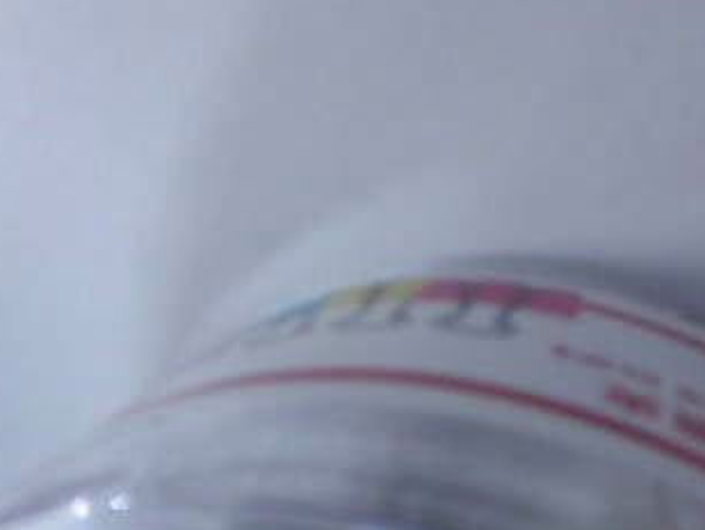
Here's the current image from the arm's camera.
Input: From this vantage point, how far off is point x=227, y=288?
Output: 121 mm.
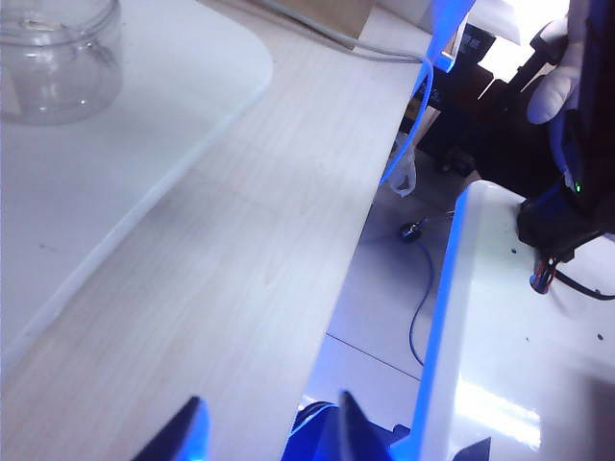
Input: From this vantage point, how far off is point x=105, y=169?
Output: 270 mm.
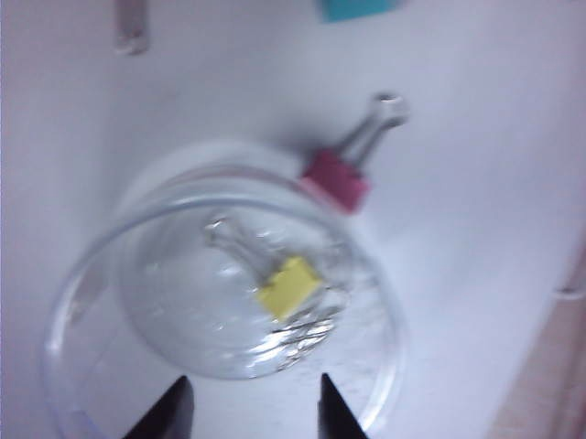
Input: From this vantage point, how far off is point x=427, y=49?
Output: 166 mm.
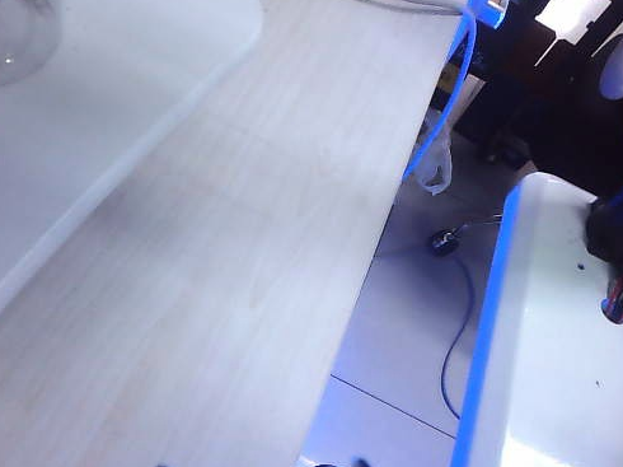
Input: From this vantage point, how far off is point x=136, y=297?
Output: 309 mm.
